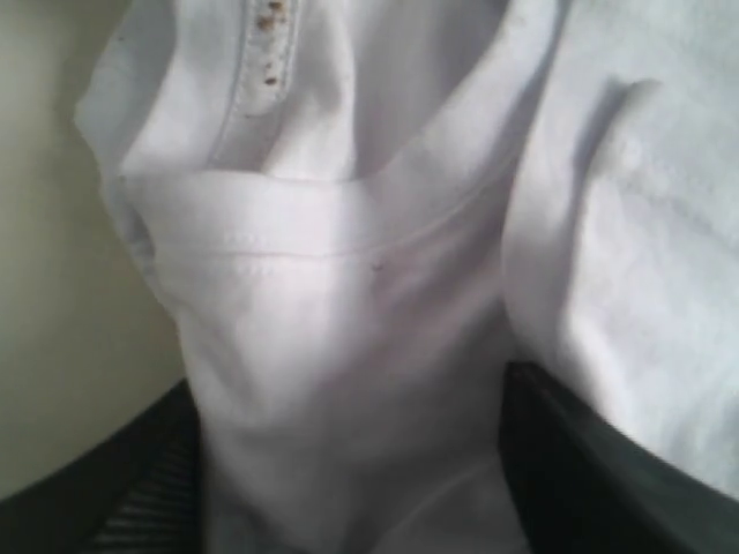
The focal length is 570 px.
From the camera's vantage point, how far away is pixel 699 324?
0.356 feet

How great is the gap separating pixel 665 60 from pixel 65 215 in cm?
13.2

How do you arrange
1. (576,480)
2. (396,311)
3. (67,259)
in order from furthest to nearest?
(67,259)
(396,311)
(576,480)

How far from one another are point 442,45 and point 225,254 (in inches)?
2.27

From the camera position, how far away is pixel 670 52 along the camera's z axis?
11.8cm

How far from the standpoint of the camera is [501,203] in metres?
0.108

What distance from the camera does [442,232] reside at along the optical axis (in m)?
0.107

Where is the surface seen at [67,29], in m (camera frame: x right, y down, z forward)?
(-0.070, -0.051, 0.134)

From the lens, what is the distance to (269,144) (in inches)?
4.31

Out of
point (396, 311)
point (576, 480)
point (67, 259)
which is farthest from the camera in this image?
point (67, 259)

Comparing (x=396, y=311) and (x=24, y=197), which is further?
(x=24, y=197)

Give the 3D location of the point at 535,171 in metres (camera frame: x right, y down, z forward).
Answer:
(0.031, -0.015, 0.107)

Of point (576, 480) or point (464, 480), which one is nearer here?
point (576, 480)

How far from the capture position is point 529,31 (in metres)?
0.113

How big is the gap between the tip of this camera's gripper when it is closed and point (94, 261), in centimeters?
6.9

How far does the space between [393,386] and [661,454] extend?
0.172ft

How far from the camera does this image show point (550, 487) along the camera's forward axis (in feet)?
0.308

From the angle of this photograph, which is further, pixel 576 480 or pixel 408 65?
pixel 408 65

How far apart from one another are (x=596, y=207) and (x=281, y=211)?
0.059m

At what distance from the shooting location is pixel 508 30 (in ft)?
0.369

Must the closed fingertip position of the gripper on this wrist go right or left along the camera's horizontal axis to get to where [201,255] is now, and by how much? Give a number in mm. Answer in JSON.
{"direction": "left", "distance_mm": 31}

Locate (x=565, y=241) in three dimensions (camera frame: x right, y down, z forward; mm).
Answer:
(36, -2, 105)

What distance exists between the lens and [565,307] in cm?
10.2

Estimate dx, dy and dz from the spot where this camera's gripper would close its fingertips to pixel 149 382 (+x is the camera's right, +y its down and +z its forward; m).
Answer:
(-0.049, -0.003, 0.004)
